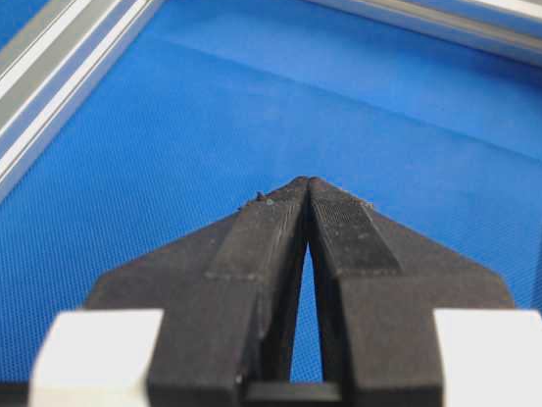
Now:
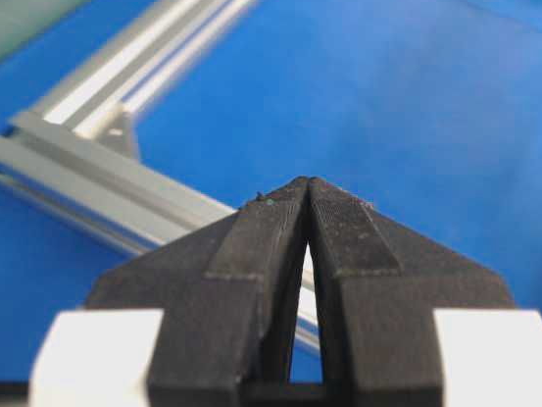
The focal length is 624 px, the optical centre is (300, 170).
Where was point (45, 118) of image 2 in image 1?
out of view
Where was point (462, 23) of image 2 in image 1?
[353, 133]
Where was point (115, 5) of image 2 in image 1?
out of view
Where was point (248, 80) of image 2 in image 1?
[27, 287]
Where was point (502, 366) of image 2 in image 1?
on the gripper
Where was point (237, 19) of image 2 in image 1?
[19, 171]
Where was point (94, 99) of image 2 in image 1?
out of view
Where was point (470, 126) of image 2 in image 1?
hidden
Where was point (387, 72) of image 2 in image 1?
hidden
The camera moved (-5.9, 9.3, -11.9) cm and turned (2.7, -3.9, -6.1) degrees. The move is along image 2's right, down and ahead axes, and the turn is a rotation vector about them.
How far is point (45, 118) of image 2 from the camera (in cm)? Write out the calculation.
Same point in image 1: out of view, so can't triangulate
Estimated depth ≈ 29.8 cm
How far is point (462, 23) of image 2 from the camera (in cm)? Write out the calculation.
Same point in image 1: (353, 133)
Lens distortion: small
Without the rotation = (353, 133) rotated by (-2.7, 3.9, 6.1) degrees = (398, 170)
Parallax in y = 170 − 23 = 147 px
Pixels from centre = 170 − 170 = 0 px
Depth = (focal length × move down − pixels from centre × move ahead) ÷ parallax = (624 × 9.3 − 0 × (-11.9)) ÷ 147 = (5803.2 − 0) ÷ 147 = 5803.2 ÷ 147 = 39.5 cm
